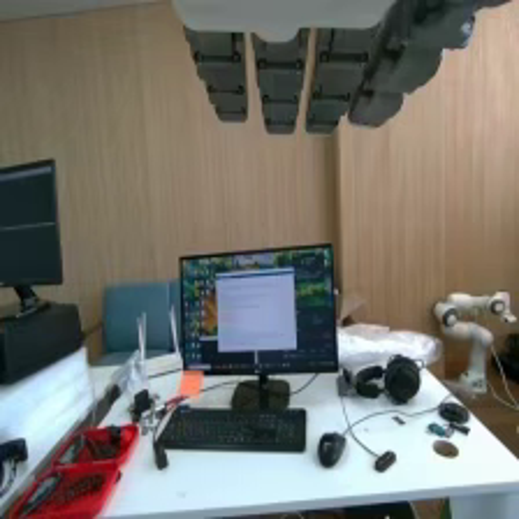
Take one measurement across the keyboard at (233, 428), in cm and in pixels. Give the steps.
Real size ≈ 43.2 cm
Edges: (165, 427), (304, 430)
Size in the image = √((304 − 165)² + (430 − 427)²) = 139 px
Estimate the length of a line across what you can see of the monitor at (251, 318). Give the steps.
Real size ≈ 53.9 cm
Edges: (180, 322), (333, 314)
Size in the image = √((333 − 180)² + (322 − 314)²) = 153 px
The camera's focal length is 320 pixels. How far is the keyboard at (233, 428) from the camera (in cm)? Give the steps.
Depth = focal length × real size ÷ size in the image = 320 × 43.2 ÷ 139 = 99.5 cm
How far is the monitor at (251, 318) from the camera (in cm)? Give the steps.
Depth = focal length × real size ÷ size in the image = 320 × 53.9 ÷ 153 = 112.7 cm
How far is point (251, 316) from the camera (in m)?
1.103
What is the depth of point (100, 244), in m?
2.748
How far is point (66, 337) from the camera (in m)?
1.200
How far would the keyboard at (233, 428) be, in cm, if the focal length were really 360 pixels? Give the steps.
Depth = focal length × real size ÷ size in the image = 360 × 43.2 ÷ 139 = 111.9 cm
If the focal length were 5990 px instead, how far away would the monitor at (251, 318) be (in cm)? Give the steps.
Depth = focal length × real size ÷ size in the image = 5990 × 53.9 ÷ 153 = 2110.2 cm
